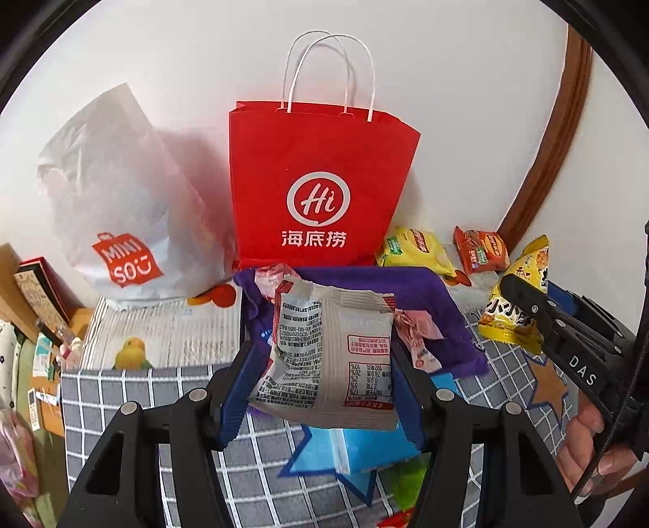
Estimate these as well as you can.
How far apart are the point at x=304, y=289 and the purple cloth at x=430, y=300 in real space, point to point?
0.352m
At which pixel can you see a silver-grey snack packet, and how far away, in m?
x=331, y=353, 0.100m
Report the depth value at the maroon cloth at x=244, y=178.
This image doesn't seem to have a maroon cloth in it.
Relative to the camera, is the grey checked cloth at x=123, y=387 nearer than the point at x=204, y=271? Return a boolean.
True
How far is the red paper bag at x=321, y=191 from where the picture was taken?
0.304m
